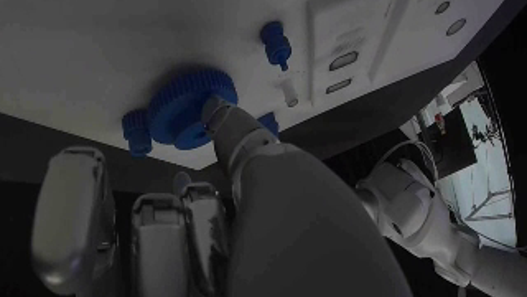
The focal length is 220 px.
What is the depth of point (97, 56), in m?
0.086
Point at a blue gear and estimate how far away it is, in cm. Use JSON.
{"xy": [175, 113], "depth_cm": 12.9}
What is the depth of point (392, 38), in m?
0.134
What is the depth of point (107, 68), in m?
0.095
